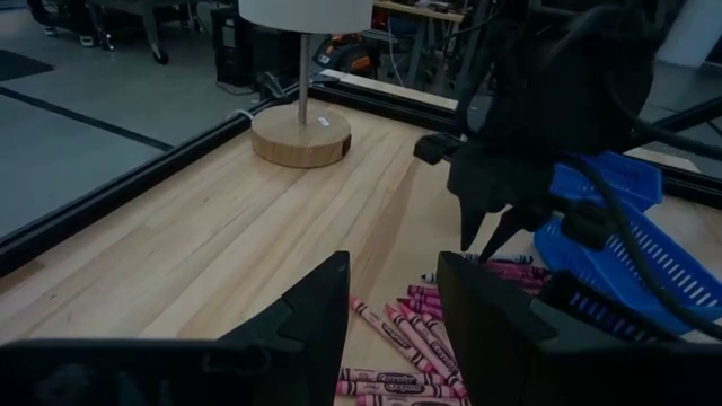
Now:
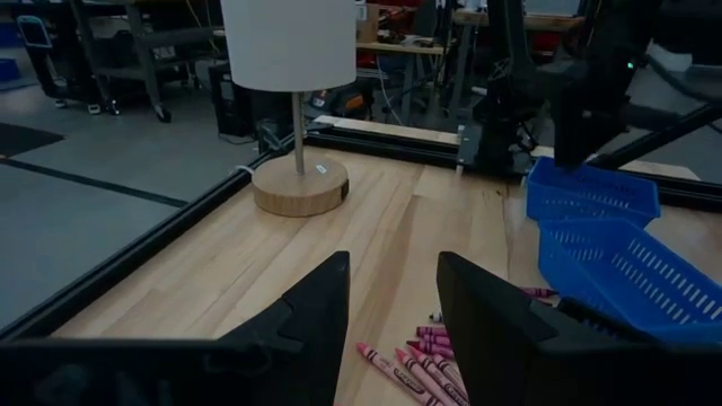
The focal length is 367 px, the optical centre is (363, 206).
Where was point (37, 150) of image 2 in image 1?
[24, 78]
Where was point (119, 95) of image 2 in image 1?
[113, 29]
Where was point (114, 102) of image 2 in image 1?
[108, 36]
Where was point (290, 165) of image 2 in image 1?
[292, 114]
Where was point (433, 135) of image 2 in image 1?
[440, 101]
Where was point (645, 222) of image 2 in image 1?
[646, 207]
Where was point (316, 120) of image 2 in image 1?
[322, 72]
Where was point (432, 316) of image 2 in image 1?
[424, 276]
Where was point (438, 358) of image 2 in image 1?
[427, 316]
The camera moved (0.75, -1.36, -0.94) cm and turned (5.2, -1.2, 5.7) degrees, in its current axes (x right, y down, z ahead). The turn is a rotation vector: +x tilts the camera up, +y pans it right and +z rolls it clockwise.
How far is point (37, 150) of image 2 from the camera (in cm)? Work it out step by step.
Match in image 1: (24, 78)
Lens distortion: small
Without the rotation = (24, 78) rotated by (-5.2, 1.2, -5.7) degrees = (36, 148)
Parallax in y = 148 - 150 = -2 px, too small to triangulate
Depth by eye ≈ 266.4 cm
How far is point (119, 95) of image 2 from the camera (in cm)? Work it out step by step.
Match in image 1: (113, 29)
Lens distortion: small
Without the rotation = (113, 29) rotated by (-5.2, 1.2, -5.7) degrees = (119, 94)
Parallax in y = 94 - 95 = -1 px, too small to triangulate
Depth by eye ≈ 346.9 cm
